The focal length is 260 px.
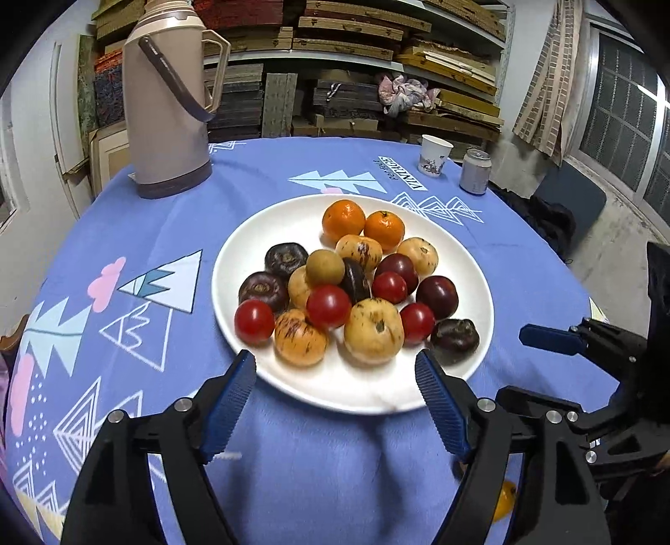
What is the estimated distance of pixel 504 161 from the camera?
133.0 cm

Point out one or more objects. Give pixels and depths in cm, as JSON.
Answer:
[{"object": "white plate", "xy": [473, 360], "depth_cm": 17.1}, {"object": "counter", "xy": [314, 482], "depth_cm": 13.1}]

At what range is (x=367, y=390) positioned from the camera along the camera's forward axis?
0.175 meters

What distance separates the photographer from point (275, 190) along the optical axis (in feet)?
1.243

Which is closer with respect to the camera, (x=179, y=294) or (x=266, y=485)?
(x=266, y=485)

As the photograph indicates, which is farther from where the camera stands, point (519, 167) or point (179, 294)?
point (519, 167)

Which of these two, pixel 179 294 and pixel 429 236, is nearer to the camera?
pixel 179 294

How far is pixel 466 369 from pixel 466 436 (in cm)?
11.6

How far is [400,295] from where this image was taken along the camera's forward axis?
0.644 feet

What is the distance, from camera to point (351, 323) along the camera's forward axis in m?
0.175

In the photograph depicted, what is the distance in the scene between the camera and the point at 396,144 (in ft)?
2.165

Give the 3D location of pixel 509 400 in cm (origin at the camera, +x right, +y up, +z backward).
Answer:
(9.7, -6.5, -11.0)

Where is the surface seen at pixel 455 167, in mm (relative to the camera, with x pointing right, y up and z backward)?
(328, 325, -601)

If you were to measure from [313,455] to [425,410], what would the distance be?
91mm

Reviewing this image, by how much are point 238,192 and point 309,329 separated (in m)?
0.302

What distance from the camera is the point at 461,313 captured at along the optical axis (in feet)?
0.750

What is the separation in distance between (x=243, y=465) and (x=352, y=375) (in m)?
0.104

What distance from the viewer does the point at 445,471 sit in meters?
0.139
